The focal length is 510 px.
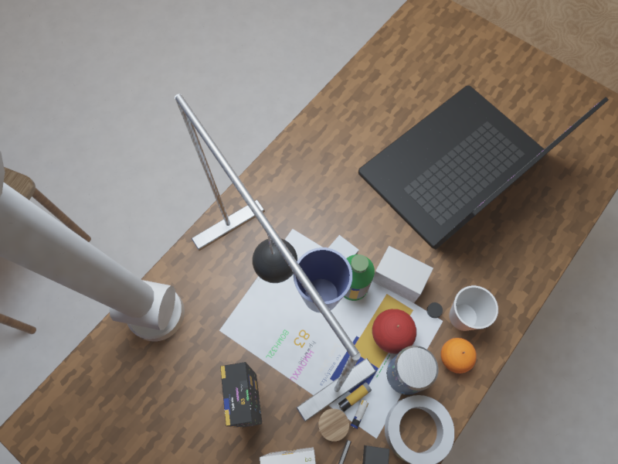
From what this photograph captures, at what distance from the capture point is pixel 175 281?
1034mm

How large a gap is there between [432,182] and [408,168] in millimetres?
61

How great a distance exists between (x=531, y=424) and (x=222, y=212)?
136.1 centimetres

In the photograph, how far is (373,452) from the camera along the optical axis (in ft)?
2.88

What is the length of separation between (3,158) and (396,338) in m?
1.92

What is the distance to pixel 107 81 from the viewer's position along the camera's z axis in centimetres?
225.5

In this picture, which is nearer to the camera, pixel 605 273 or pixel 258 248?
pixel 258 248

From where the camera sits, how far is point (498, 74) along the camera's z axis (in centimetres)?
121.9

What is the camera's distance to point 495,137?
1.14 metres

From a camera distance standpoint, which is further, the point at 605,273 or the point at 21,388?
the point at 605,273

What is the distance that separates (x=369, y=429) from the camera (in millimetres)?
930

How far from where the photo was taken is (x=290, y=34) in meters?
2.35

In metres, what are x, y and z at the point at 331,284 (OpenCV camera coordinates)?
(0.029, 0.069, 0.675)

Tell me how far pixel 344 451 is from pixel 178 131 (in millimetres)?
1613

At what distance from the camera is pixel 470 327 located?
918mm

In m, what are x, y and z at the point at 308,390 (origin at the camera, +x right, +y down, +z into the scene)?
(-0.001, 0.295, 0.955)

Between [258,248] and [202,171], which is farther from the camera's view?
[202,171]
